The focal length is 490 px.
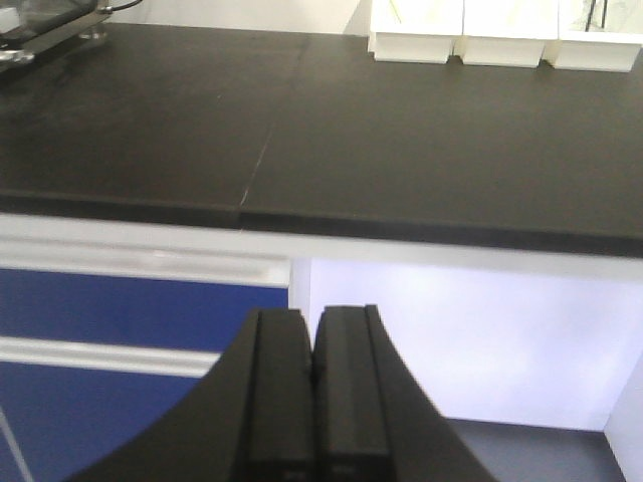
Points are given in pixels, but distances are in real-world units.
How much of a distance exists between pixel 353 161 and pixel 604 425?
948mm

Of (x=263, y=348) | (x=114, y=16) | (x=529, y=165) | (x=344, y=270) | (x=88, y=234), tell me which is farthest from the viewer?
(x=114, y=16)

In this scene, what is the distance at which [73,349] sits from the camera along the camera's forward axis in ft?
1.97

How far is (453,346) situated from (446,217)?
624mm

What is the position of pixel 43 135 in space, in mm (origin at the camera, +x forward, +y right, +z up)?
(582, -313, 96)

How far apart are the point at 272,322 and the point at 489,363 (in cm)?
101.9

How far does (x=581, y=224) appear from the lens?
0.46 meters

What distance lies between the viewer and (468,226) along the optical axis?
0.45 meters

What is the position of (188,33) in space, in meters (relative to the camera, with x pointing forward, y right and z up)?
(1.027, -0.255, 0.379)

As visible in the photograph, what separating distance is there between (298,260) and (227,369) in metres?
0.45

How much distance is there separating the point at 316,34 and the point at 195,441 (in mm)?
1081

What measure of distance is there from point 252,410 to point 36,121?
64.2cm

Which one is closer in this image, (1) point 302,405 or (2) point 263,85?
(1) point 302,405

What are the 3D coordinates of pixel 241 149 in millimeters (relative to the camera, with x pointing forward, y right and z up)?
(571, -81, 79)

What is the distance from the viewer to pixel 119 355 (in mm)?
598

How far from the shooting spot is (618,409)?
3.382ft

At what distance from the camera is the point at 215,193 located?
48.6cm

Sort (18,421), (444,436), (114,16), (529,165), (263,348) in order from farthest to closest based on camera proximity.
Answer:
(114,16), (18,421), (529,165), (263,348), (444,436)

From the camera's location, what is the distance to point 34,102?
66.4 centimetres

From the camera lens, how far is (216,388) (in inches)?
3.46

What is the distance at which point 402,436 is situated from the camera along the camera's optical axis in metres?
0.08

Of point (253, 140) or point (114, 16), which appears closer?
point (253, 140)
